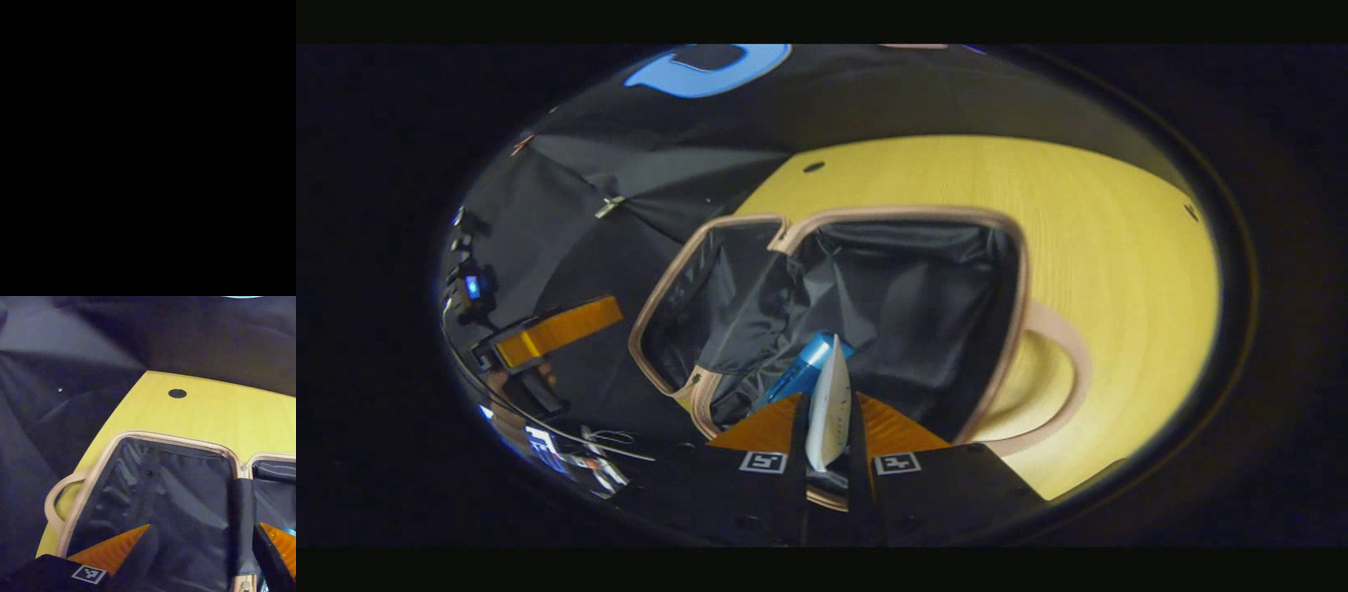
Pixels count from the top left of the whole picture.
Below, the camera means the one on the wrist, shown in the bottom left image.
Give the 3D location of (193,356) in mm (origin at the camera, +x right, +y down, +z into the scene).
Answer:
(120, -299, 553)

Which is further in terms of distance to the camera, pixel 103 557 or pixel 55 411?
pixel 55 411

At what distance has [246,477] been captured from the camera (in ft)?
0.985

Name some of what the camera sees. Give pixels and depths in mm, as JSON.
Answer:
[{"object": "suitcase", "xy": [158, 437], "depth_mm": 389}]

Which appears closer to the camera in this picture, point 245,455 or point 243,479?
point 243,479

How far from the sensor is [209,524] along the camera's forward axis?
27.2cm

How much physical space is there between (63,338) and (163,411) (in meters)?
0.409

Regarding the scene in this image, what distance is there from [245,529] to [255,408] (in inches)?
17.12

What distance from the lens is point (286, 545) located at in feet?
0.286

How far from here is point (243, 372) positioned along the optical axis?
0.548m

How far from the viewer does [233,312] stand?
0.375 m

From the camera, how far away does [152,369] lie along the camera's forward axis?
2.117ft

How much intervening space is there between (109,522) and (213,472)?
0.200 meters

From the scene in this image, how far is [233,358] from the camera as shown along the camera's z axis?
51.4 cm

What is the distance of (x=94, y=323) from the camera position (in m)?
0.502

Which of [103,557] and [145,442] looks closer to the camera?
[103,557]

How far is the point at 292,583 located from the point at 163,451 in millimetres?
335

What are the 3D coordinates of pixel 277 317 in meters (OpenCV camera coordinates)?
(0.291, -0.372, 0.341)
